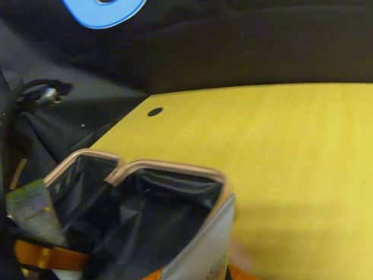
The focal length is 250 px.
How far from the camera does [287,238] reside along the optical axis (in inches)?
10.84

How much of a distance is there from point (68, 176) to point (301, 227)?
1.621 ft

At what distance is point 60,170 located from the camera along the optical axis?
21.06 inches

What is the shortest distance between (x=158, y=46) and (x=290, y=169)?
1.714 feet

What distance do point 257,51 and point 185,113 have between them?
0.28m

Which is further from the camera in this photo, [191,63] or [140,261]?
[191,63]

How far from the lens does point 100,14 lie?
0.59 meters

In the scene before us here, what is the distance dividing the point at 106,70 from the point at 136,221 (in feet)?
2.13

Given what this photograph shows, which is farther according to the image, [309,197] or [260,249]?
[309,197]

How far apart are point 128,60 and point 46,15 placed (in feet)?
1.23

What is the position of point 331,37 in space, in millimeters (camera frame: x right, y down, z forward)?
(314, -266, 425)

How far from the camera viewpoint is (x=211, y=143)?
520 millimetres

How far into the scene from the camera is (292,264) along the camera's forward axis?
0.24 metres

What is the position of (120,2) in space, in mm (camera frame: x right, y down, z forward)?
(-179, -429, 544)

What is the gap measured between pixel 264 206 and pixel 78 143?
83.2cm

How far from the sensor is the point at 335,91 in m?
0.50

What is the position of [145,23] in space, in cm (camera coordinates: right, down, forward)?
(-11.4, -36.5, 59.2)

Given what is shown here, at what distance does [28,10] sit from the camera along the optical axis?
2.042ft

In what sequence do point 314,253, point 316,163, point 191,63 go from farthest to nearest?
point 191,63 > point 316,163 > point 314,253

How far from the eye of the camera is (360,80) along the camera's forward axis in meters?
0.47

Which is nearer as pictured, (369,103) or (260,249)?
(260,249)

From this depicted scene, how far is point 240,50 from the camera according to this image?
1.870 feet

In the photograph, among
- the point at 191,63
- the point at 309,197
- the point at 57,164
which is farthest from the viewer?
the point at 57,164
